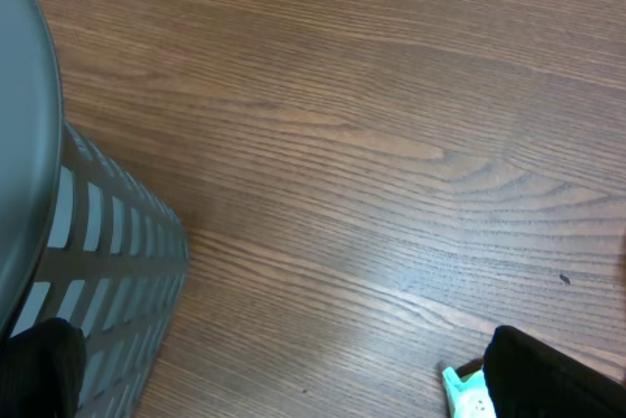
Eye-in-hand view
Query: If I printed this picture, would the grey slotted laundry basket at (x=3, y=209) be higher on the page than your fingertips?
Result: Yes.
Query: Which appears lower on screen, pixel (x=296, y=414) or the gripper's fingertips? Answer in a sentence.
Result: In the 2D image, pixel (x=296, y=414) appears lower than the gripper's fingertips.
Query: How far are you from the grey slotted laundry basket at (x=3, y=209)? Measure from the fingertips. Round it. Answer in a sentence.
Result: The grey slotted laundry basket at (x=3, y=209) is located 6 cm from the end effector's fingertips.
